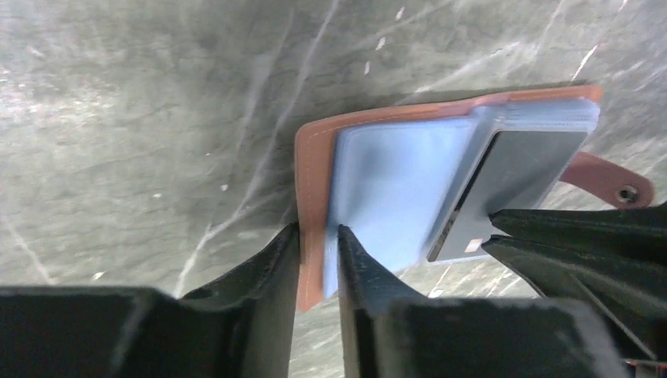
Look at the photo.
Looking down the gripper's axis, how far ahead of the tips is the tan leather wallet at x=594, y=173? Reply in plain English.
Answer:
Looks like 49 millimetres.
What lateral correction lines the TCP up with the tan leather wallet at x=594, y=173? Reply in plain English.
Answer:
Should be 154 millimetres right.
